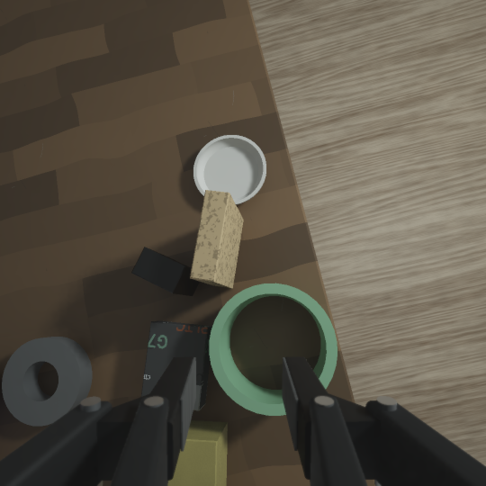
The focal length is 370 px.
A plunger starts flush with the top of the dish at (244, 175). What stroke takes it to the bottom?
Approx. 8mm

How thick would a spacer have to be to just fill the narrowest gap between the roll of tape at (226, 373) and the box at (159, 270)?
Approx. 35mm

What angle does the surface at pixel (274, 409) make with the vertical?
Approx. 90°

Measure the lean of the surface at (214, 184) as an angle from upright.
Approx. 90°

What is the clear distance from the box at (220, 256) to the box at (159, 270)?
Approx. 11mm

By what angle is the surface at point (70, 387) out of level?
Approx. 0°

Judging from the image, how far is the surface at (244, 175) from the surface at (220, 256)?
Approx. 112mm

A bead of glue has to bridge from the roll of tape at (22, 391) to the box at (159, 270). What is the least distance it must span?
Approx. 90mm

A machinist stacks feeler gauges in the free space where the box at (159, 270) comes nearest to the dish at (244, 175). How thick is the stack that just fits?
Approx. 60mm

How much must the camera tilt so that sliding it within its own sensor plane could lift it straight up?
Approx. 78°

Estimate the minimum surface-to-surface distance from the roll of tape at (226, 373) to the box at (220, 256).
Approx. 11mm

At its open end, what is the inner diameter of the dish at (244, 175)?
Approx. 60mm

